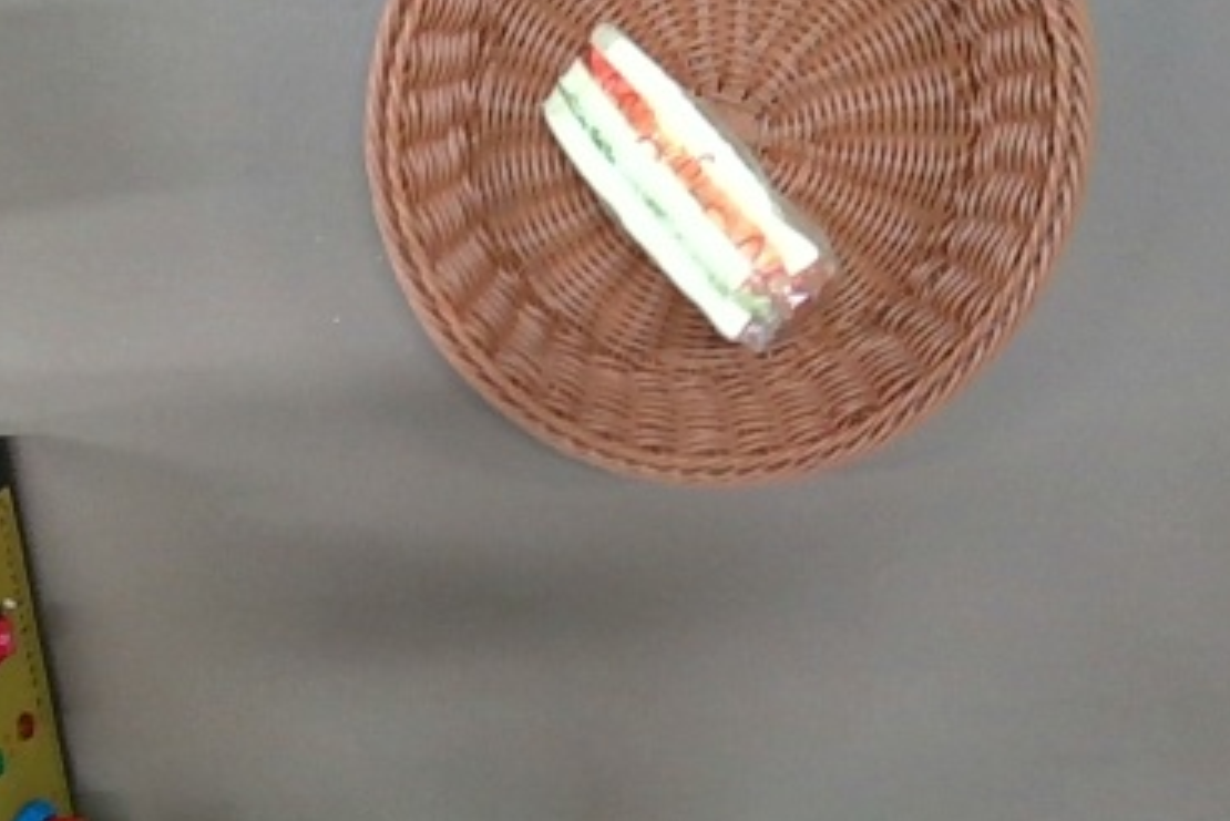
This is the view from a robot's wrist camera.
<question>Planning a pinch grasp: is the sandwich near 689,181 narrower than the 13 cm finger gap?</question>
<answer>Yes</answer>
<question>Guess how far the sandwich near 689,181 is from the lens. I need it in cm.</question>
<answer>Approx. 49.3 cm</answer>
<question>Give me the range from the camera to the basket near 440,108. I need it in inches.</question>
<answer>Approx. 21.5 in</answer>
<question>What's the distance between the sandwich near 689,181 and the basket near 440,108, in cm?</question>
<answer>Approx. 12.3 cm</answer>
